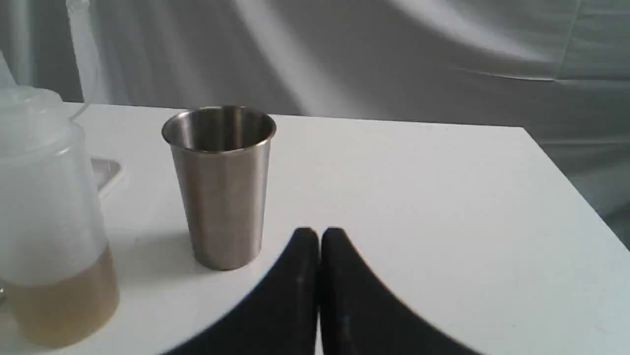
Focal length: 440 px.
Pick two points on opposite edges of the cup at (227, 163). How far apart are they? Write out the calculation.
Actual size ≈ 14.0 cm
Edge pixels: (212, 107), (254, 259)
Size in pixels = sqrt((254 - 212)^2 + (259 - 107)^2) = 158 px
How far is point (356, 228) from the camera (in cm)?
46.1
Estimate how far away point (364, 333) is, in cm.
6.9
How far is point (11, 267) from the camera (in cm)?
27.8
